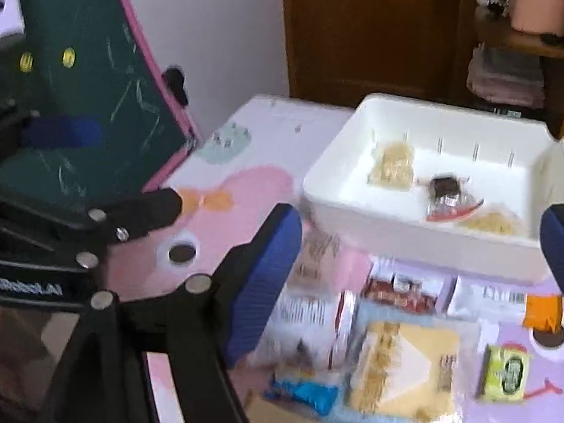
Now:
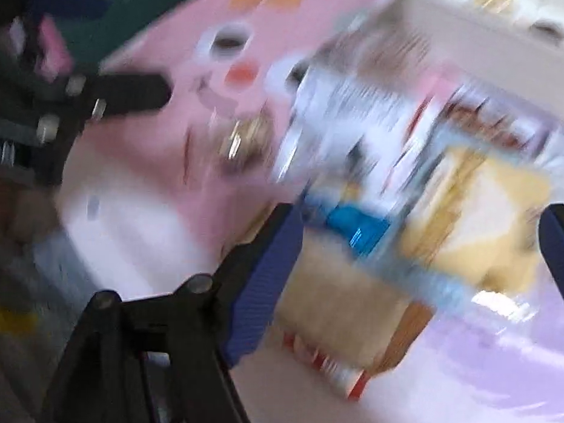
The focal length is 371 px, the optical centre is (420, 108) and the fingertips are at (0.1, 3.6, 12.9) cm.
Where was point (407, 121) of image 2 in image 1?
[333, 314]
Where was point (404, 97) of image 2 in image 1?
[326, 299]
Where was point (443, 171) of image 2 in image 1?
[368, 344]
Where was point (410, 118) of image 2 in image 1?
[335, 311]
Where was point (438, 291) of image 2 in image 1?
out of view
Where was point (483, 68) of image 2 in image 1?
[387, 248]
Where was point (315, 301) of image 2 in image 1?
out of view
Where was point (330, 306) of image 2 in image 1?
out of view
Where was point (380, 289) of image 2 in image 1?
out of view
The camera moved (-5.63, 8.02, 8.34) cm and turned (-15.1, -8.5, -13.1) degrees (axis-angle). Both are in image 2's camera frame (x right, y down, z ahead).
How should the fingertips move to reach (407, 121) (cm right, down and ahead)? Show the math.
In image 1: (333, 314)
Lens distortion: too large to triangulate
Estimated depth ≈ 26.8 cm
Right of the camera = (x - centre x) × depth / focal length = (407 - 420) × 26.8 / 371 = -0.9 cm
Down from the camera = (y - centre y) × depth / focal length = (121 - 108) × 26.8 / 371 = 0.9 cm
From the fingertips = (right, down, depth) - fingertips = (-0.9, 0.9, 26.8) - (0.1, 3.6, 12.9) = (-1.0, -2.7, 13.9) cm
Would closing now pinch that exact spot? no
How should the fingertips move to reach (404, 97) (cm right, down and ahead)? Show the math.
In image 1: (326, 299)
Lens distortion: too large to triangulate
Estimated depth ≈ 27.1 cm
Right of the camera = (x - centre x) × depth / focal length = (404 - 420) × 27.1 / 371 = -1.2 cm
Down from the camera = (y - centre y) × depth / focal length = (97 - 108) × 27.1 / 371 = -0.8 cm
From the fingertips = (right, down, depth) - fingertips = (-1.2, -0.8, 27.1) - (0.1, 3.6, 12.9) = (-1.3, -4.4, 14.2) cm
Would closing now pinch that exact spot? no
